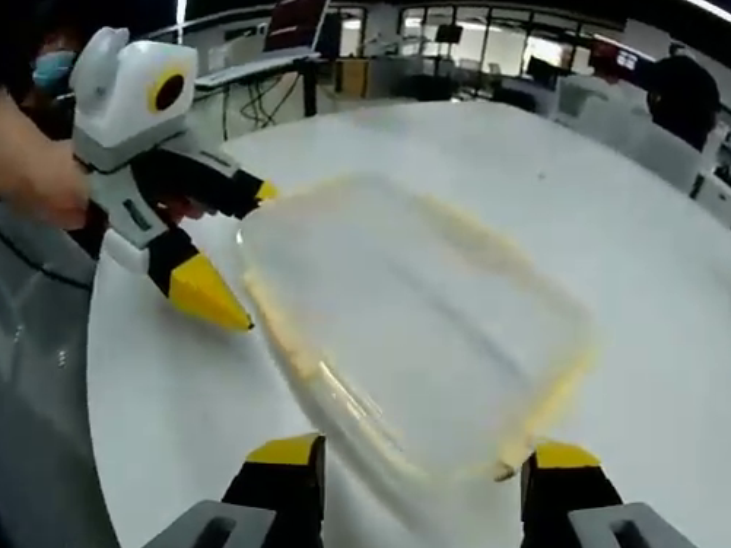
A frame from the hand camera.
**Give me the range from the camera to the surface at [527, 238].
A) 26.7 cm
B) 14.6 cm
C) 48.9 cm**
A

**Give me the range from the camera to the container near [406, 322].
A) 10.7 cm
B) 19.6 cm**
B

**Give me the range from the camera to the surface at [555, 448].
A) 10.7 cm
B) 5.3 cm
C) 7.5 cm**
C

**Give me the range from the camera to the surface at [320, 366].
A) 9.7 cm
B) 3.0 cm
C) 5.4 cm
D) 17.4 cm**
D

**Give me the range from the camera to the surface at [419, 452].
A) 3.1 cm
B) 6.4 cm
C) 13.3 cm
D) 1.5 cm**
C

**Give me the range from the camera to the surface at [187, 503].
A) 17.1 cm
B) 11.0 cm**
B

